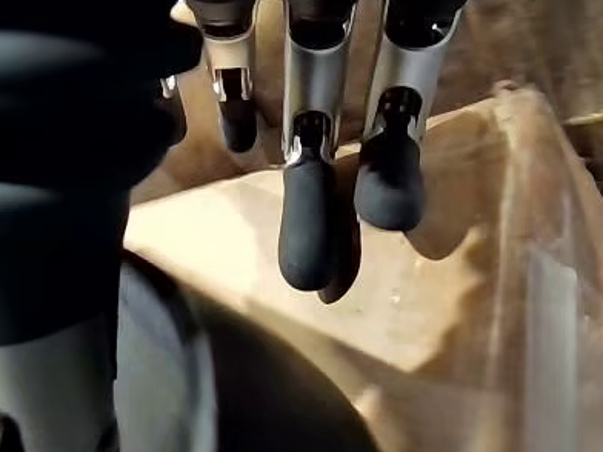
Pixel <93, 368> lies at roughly 3.0 in from the camera.
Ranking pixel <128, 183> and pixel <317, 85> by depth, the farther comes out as pixel <317, 85>.
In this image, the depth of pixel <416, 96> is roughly 4.8 in.
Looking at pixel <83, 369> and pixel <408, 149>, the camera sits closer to pixel <83, 369>.
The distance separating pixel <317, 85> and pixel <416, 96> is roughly 1.0 in.
